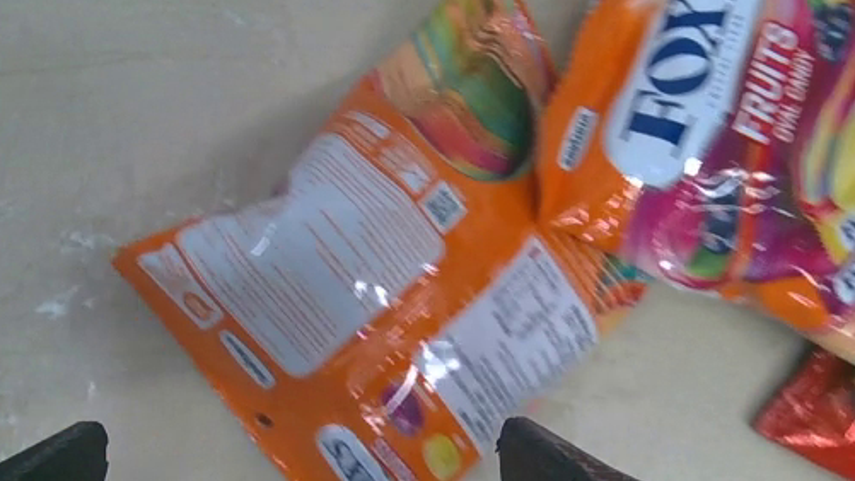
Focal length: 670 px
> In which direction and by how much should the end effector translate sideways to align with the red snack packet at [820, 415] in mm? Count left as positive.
-194
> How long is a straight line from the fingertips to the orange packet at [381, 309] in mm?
62
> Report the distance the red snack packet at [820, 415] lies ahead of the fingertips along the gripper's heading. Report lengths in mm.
61
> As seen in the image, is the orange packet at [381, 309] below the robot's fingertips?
no
